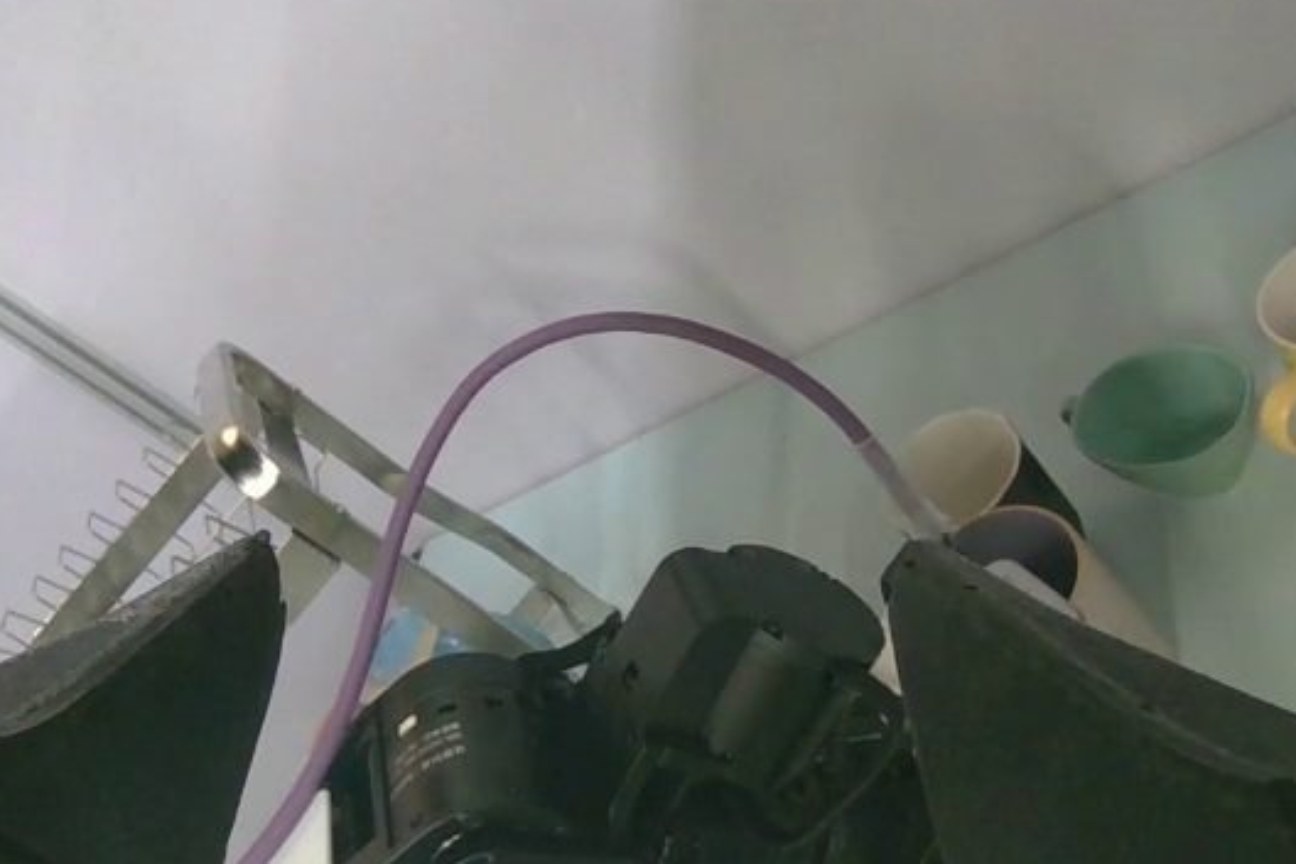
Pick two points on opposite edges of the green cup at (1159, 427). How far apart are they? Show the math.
Actual size ~ 8.2 cm
Edges: (1159, 349), (1159, 489)
Size in pixels = 489 - 349 = 140 px
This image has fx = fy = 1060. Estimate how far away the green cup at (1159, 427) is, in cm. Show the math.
Distance = focal length * actual size / size in pixels = 1060 * 8.2 / 140 = 62.1 cm
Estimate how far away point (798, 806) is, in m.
0.333
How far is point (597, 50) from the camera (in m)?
0.755
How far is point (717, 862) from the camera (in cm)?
32.7
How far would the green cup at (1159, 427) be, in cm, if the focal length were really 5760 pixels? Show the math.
Distance = focal length * actual size / size in pixels = 5760 * 8.2 / 140 = 337.4 cm
